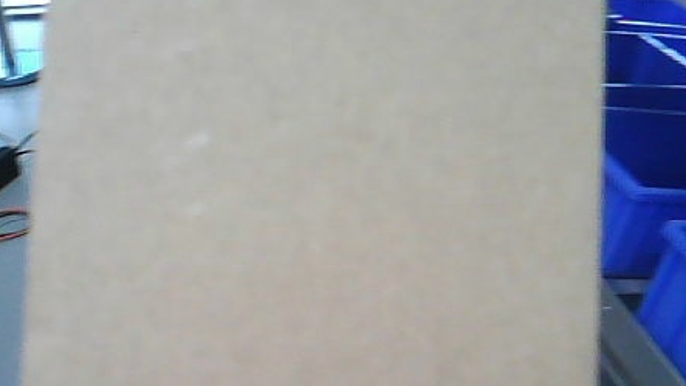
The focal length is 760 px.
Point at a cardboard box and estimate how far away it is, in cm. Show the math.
Position in the image: (307, 241)
Edge pixels: (28, 296), (596, 307)
Size in pixels = √((596 - 28)² + (307 - 296)²) = 568 px
Actual size ≈ 5.5 cm
Distance from the camera = focal length × actual size / size in pixels = 760 × 5.5 / 568 = 7.4 cm
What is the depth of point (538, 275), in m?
0.076
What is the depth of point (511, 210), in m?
0.076
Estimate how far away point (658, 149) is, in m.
1.356
